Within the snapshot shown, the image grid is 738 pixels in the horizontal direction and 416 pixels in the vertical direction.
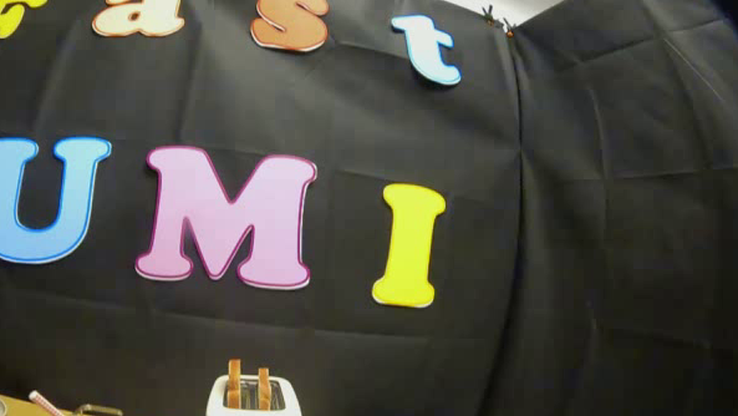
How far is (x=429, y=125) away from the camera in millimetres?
958

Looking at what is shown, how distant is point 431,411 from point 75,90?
1.153 metres

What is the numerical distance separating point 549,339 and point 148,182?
965mm

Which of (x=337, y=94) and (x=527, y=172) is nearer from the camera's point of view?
(x=337, y=94)

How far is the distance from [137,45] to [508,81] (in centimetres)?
96.9

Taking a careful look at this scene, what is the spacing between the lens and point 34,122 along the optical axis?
2.134 feet

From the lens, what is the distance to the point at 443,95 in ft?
3.271

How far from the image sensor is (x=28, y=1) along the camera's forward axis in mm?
712

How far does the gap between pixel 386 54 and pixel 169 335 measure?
0.894m

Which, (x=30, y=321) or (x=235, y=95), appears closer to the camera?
(x=30, y=321)

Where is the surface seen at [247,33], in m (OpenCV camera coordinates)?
(-0.245, -0.488, 0.866)

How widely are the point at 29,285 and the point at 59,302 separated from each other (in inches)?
3.17

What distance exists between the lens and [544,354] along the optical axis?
0.858 m

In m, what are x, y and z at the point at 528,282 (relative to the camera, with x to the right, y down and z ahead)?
(0.398, 0.179, 0.930)

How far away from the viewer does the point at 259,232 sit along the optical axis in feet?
2.473

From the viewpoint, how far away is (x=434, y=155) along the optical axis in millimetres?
940

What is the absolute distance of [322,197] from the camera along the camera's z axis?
0.820 m

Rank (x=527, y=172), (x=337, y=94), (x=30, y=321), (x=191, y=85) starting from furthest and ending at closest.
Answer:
(x=527, y=172), (x=337, y=94), (x=191, y=85), (x=30, y=321)

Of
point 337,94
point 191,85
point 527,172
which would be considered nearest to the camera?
point 191,85

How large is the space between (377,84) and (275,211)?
1.437 ft

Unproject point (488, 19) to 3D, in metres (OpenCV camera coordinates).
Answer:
(0.450, -0.704, 1.167)

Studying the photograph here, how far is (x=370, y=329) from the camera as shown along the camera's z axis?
0.794 m

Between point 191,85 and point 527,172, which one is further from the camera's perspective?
point 527,172
